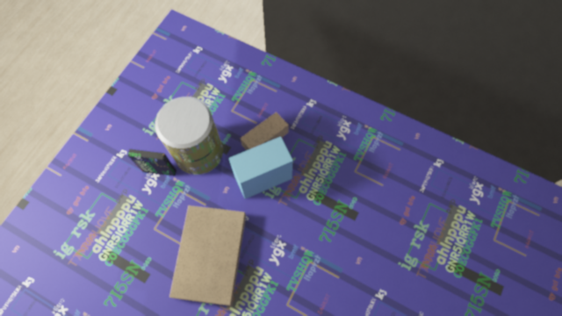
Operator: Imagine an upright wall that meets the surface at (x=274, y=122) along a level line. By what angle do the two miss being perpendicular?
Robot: 0 deg
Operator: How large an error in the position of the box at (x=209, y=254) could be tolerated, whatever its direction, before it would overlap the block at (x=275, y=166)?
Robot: 0.024 metres
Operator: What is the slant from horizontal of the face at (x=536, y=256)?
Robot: 0 deg
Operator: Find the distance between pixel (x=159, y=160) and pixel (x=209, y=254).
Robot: 0.143 metres
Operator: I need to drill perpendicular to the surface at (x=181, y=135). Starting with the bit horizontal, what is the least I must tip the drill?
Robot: 90 deg
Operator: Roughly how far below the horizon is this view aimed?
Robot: 69 deg
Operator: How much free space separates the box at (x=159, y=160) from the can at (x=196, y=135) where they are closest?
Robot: 0.005 metres
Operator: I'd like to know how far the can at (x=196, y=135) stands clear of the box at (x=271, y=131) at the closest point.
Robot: 0.029 metres
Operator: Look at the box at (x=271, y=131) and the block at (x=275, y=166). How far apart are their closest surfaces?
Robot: 0.014 metres
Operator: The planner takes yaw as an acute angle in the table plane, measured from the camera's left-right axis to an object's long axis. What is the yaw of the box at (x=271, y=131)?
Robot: 39 deg
